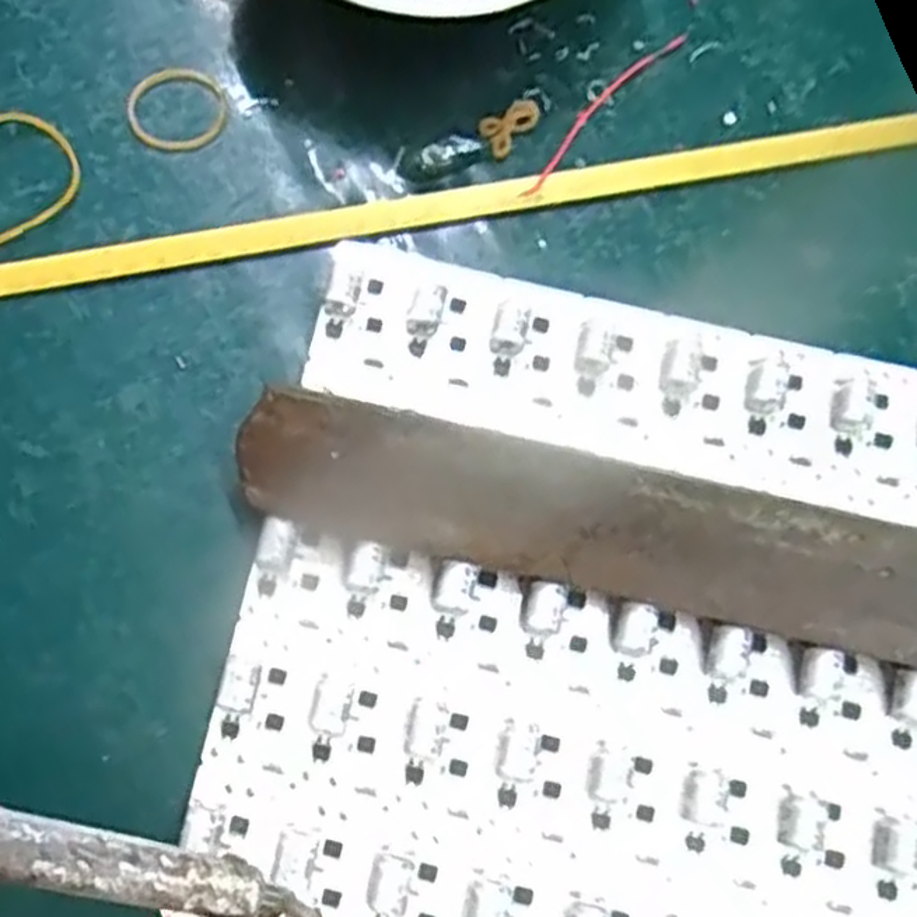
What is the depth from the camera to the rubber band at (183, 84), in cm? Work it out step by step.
Opposite edges: (125, 111), (230, 111)
True span across the line of sight ≈ 3.3 cm
Apparent span = 230 - 125 = 105 px
Focal length ≈ 990 px
Depth = focal length * true span / apparent span = 990 * 3.3 / 105 = 31.1 cm
